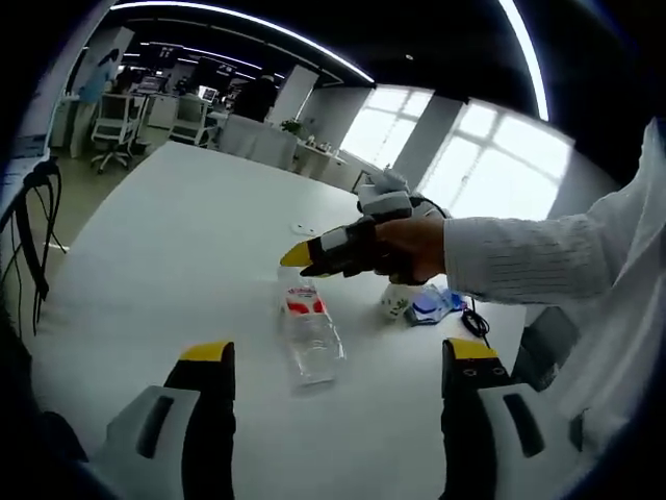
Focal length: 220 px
Operator: Any idea how far the spot at x=202, y=101 is from the spot at x=470, y=338? [cm]
Robot: The spot at x=202, y=101 and the spot at x=470, y=338 are 306cm apart.
Operator: How far does the spot at x=293, y=281 lie from the point of view of this shot? [cm]
Robot: The depth of the spot at x=293, y=281 is 28cm.
Operator: Pick the farther one: the spot at x=202, y=101 or the spot at x=256, y=259.
Robot: Measured from the camera, the farther of the spot at x=202, y=101 and the spot at x=256, y=259 is the spot at x=202, y=101.
Operator: Is the spot at x=415, y=309 more in the foreground than the spot at x=375, y=158? Yes or no?
Robot: Yes.
